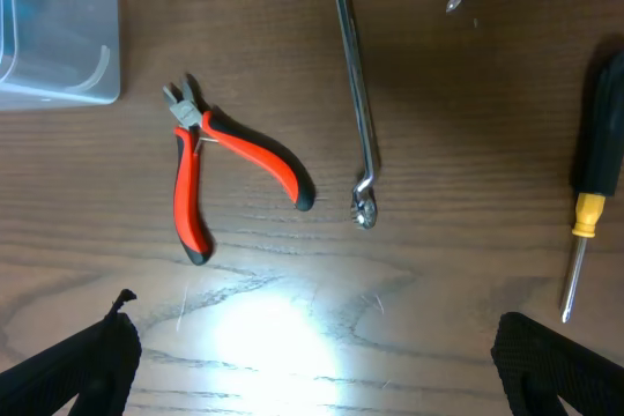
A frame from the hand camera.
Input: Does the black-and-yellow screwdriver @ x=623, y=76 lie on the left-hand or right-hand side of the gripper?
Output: Confirmed: right.
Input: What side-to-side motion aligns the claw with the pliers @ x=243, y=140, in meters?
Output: 0.041 m left, approximately.
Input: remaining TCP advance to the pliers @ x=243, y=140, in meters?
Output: Something like 0.138 m.
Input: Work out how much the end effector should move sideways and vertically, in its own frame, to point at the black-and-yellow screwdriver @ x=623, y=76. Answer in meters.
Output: Move the gripper 0.157 m right and 0.053 m up.
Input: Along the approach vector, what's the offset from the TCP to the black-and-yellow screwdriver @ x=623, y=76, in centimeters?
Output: Looks like 12.9 cm.
